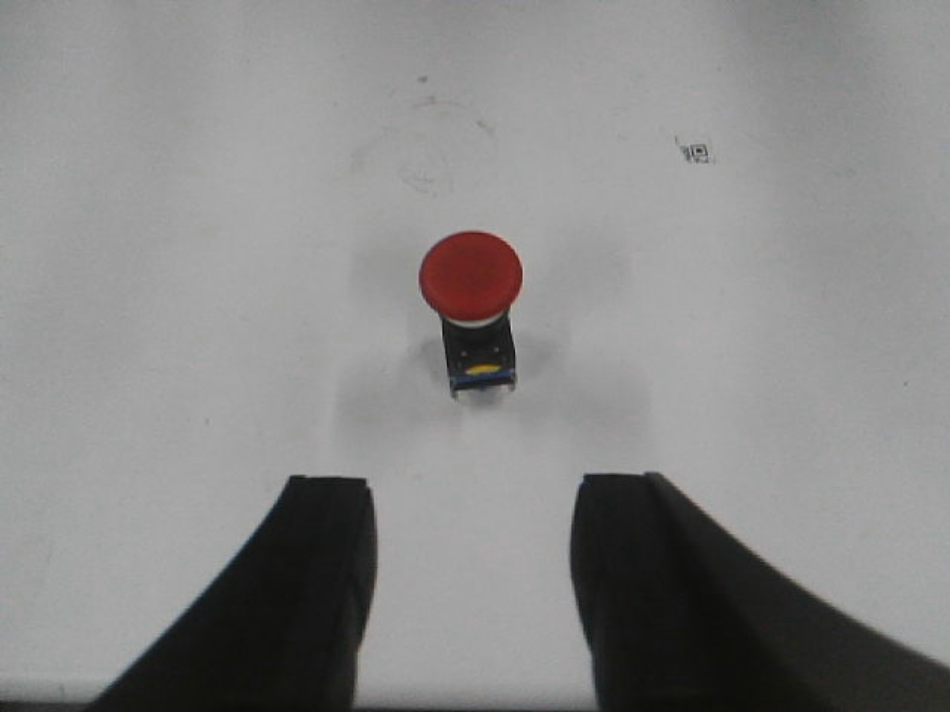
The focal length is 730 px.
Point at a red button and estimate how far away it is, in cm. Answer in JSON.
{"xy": [469, 275], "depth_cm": 27.2}
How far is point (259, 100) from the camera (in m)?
0.42
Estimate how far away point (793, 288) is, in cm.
34.9
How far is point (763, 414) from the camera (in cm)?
32.3
